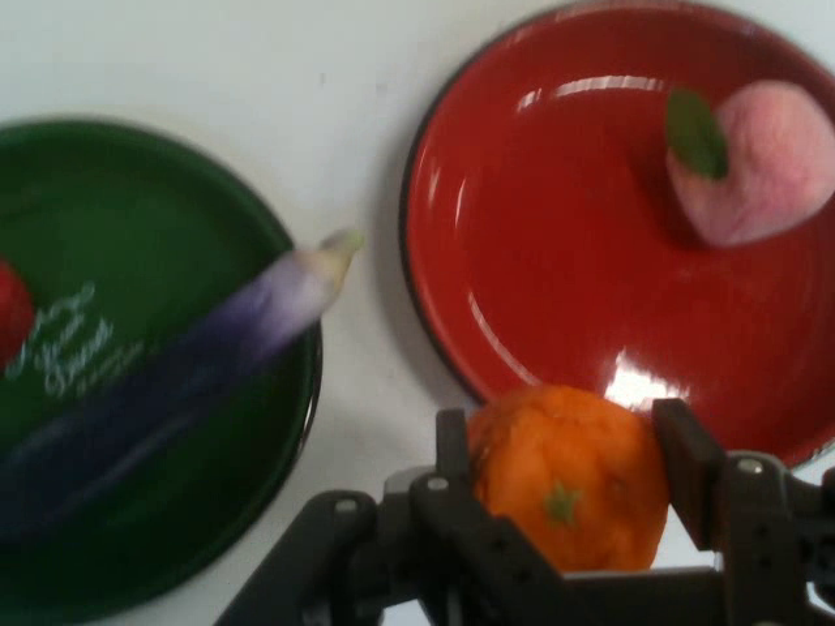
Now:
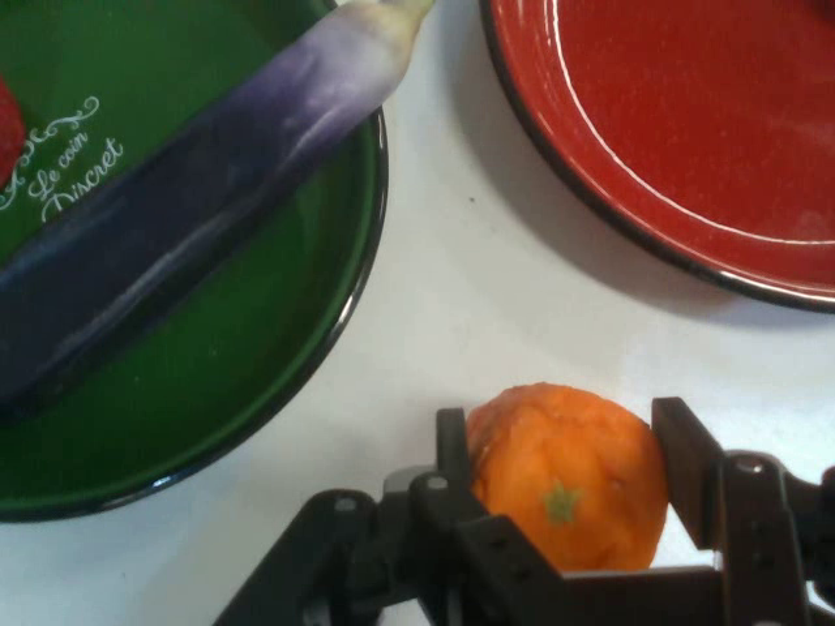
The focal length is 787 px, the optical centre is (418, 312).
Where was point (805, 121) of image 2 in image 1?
[645, 326]
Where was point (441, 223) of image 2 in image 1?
[363, 396]
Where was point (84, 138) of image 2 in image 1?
[81, 319]
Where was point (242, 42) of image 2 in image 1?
[212, 246]
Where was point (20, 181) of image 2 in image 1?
[27, 353]
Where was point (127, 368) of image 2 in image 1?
[109, 511]
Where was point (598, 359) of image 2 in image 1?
hidden
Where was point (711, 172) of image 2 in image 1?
[572, 364]
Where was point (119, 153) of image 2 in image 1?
[110, 333]
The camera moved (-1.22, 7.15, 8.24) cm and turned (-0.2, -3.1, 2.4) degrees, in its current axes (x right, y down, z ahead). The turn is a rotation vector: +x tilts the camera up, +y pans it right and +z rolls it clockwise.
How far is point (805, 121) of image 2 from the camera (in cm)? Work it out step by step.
Same point in image 1: (645, 326)
Lens distortion: small
Corrected for the turn = (645, 326) rotated by (0.2, 3.1, -2.4) degrees = (692, 313)
Shift in y = 313 - 121 = 192 px
Pixels from centre = 313 - 312 = 1 px
Depth = (focal length * move down - pixels from centre * move ahead) / shift = (787 * 7.15 - 1 * 8.24) / 192 = (5627.05 - 8.24) / 192 = 5618.81 / 192 = 29.3 cm
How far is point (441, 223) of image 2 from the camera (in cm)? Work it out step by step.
Same point in image 1: (363, 396)
Lens distortion: small
Corrected for the turn = (363, 396) rotated by (0.2, 3.1, -2.4) degrees = (409, 394)
Shift in y = 394 - 223 = 171 px
Pixels from centre = 394 - 312 = 82 px
Depth = (focal length * move down - pixels from centre * move ahead) / shift = (787 * 7.15 - 82 * 8.24) / 171 = (5627.05 - 675.68) / 171 = 4951.37 / 171 = 29.0 cm
